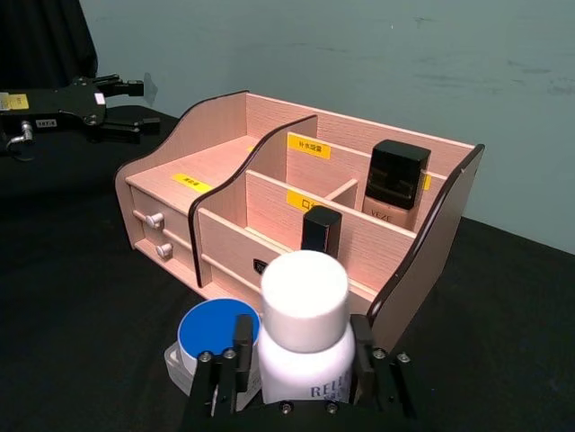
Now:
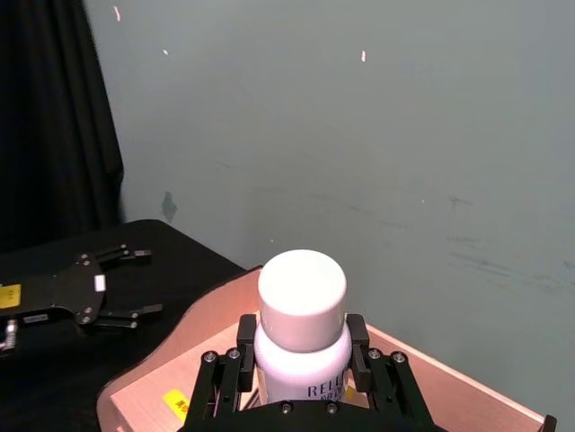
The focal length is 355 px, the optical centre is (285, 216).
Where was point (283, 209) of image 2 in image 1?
[263, 64]
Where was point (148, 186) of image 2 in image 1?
[125, 71]
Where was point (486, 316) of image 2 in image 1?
[444, 129]
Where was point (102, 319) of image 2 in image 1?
[108, 125]
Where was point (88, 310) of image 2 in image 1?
[93, 116]
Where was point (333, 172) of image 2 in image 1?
[310, 14]
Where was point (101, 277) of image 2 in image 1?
[101, 95]
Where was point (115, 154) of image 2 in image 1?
[86, 39]
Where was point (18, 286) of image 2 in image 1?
[24, 95]
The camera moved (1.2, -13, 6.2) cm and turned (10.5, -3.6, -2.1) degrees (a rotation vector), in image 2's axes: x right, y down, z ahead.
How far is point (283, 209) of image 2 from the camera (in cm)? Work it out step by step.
In image 1: (263, 64)
Lens distortion: small
With the camera's turn undone = (263, 64) rotated by (-10.5, 3.6, 2.1) degrees = (290, 136)
Shift in y = 136 - 209 = -73 px
Pixels from centre = 136 - 216 = -80 px
Depth = (focal length * move down - pixels from centre * move ahead) / shift = (355 * (-13) - (-80) * 6.2) / (-73) = (-4615 - (-496)) / (-73) = -4119 / (-73) = 56.4 cm
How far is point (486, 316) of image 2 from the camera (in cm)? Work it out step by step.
In image 1: (444, 129)
Lens distortion: small
With the camera's turn undone = (444, 129) rotated by (-10.5, 3.6, 2.1) degrees = (469, 200)
Shift in y = 200 - 316 = -116 px
Pixels from centre = 200 - 216 = -16 px
Depth = (focal length * move down - pixels from centre * move ahead) / shift = (355 * (-13) - (-16) * 6.2) / (-116) = (-4615 - (-99.2)) / (-116) = -4515.8 / (-116) = 38.9 cm
